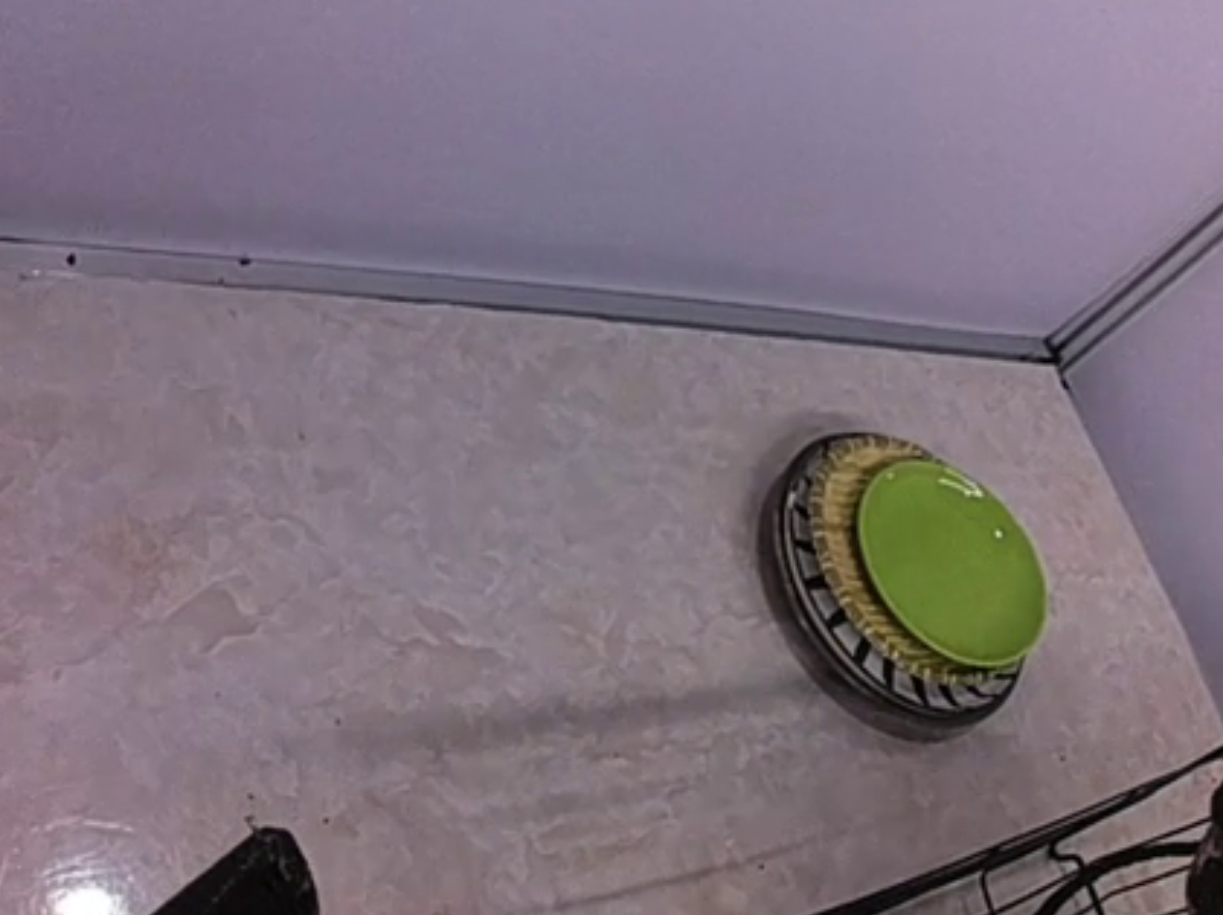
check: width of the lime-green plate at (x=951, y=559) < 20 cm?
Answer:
Yes
